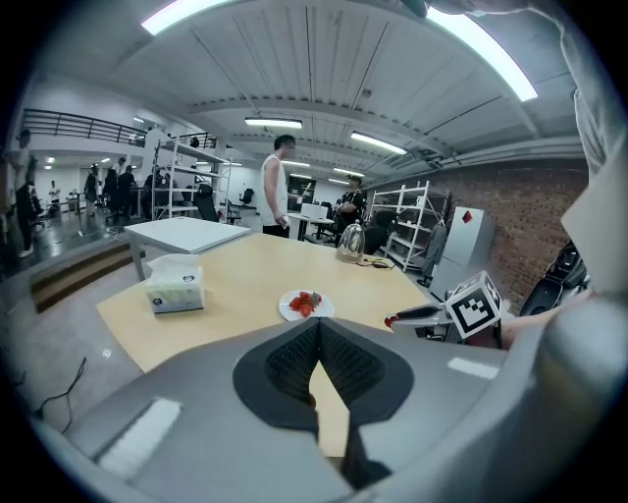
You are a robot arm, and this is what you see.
The plate at column 325, row 307 or pixel column 300, row 130: which one is nearer the camera?
the plate at column 325, row 307
Say the depth of pixel column 302, row 117. (in inches)
roughly 96.8in
Tell me the distance from the viewpoint to pixel column 306, row 269. (in inches)
roughly 24.8in
Give me the range from the camera to pixel column 419, row 292. (in inches)
roughly 22.7in
delta depth pixel column 444, row 274 vs pixel column 324, row 378? (in inches)
roughly 65.3in
